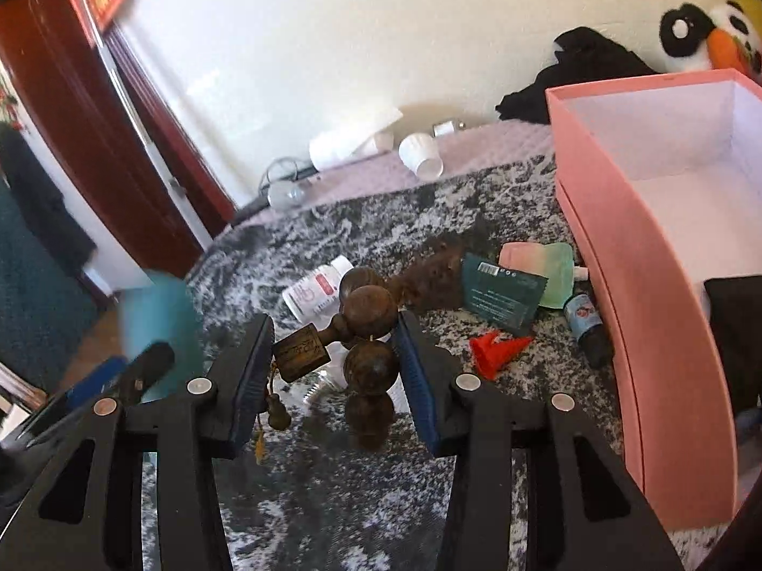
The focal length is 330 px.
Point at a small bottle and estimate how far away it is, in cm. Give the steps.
Position in the image: (308, 295)
Edge pixels: (311, 272), (332, 305)
Size in the image = sqrt((332 - 311)**2 + (305 - 272)**2) = 39 px
Physical size ~ 4.1 cm
Distance = focal length * physical size / size in the image = 330 * 4.1 / 39 = 34.7 cm
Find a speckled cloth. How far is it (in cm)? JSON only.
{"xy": [320, 504], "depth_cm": 18.7}
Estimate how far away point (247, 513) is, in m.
0.197
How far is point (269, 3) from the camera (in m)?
0.528
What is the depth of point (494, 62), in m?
0.475
